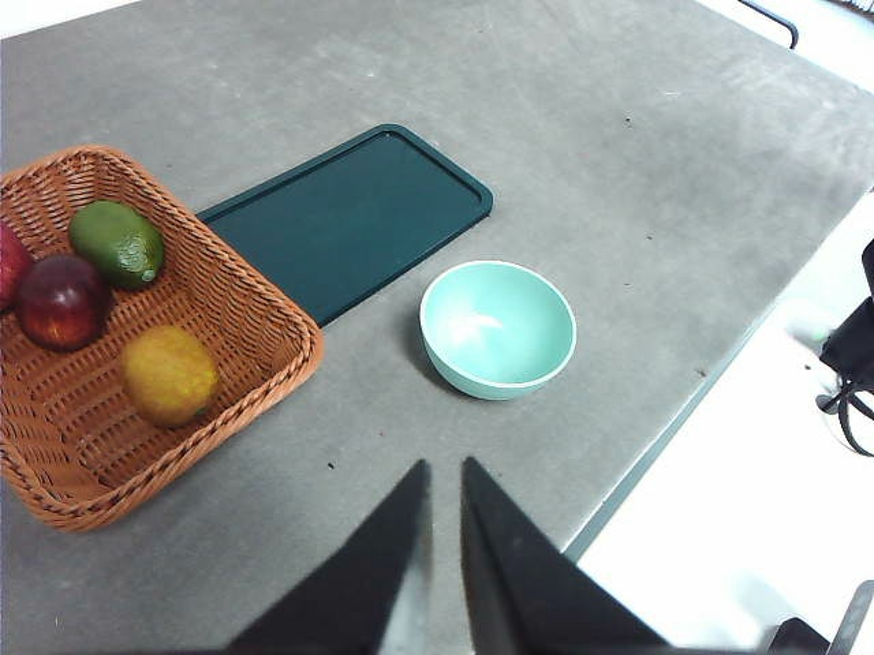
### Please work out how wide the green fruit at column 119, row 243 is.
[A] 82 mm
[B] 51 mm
B

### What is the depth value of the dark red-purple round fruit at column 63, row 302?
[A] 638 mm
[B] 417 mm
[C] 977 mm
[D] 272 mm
B

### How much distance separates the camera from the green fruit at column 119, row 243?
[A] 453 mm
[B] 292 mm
A

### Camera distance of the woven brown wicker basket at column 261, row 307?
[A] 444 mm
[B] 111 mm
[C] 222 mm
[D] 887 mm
A

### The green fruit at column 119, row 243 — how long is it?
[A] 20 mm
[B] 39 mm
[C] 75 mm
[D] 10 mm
C

